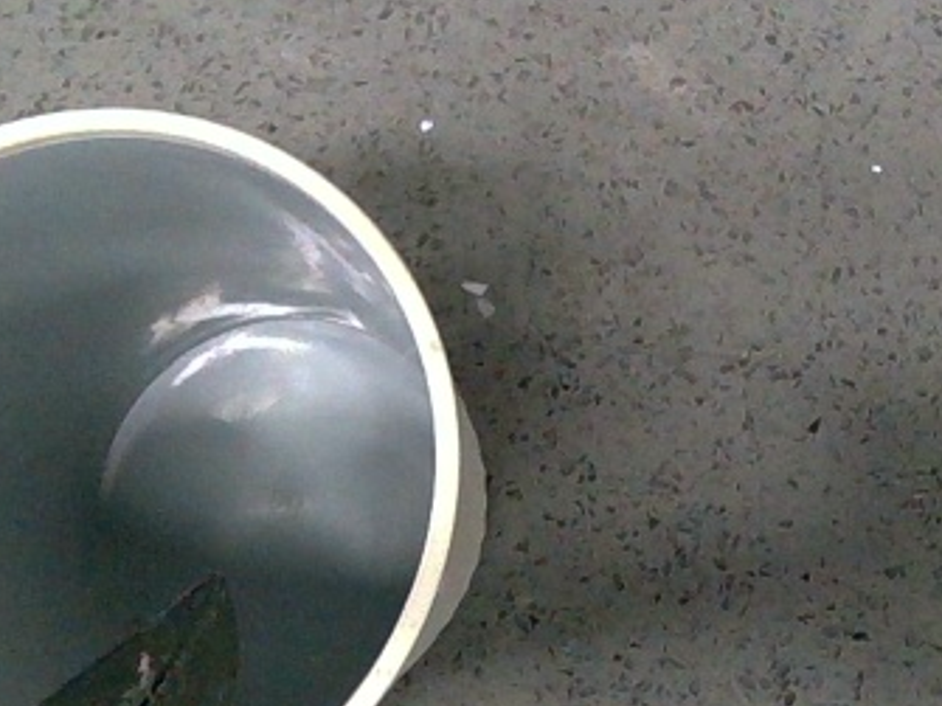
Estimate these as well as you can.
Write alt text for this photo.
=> A cream-rimmed round container with a grey interior on a speckled grey surface, viewed from above.
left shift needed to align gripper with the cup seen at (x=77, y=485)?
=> yes
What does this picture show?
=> It shows a round, cup-like container with a cream rim and a glossy grey inside, seen from above on a speckled grey surface.
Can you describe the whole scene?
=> A round container with a pale cream rim and a shiny dark grey interior is partly in view on the left, cut off by the edge of the photo. A dark, pointed object shows at the bottom left, in front of the container's interior. The rest of the view is a grey surface covered in dark specks, with a few pale flecks and some soft shadow.
